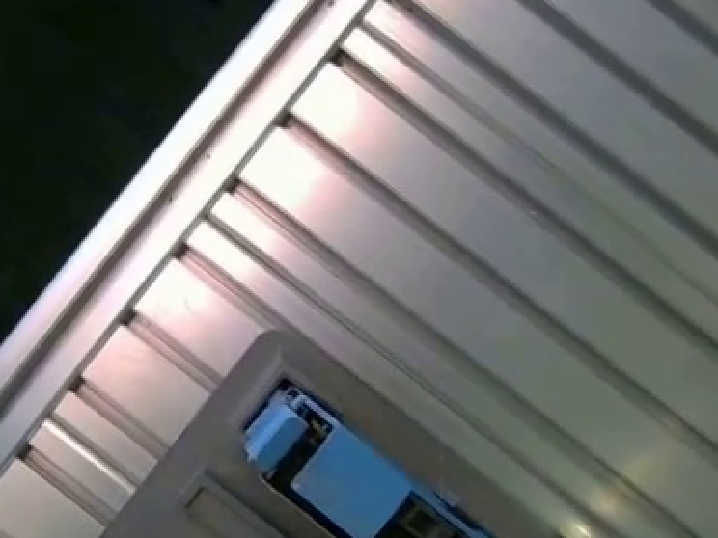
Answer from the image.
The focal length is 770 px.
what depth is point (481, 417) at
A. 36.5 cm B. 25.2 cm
A.
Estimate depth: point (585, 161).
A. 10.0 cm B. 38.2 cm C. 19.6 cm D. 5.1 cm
B.
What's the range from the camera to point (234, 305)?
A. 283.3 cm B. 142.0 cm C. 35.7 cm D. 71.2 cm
C.
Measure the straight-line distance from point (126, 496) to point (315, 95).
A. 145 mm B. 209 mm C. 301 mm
B.
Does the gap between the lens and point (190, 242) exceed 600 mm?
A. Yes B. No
B.
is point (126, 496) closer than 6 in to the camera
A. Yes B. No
B.
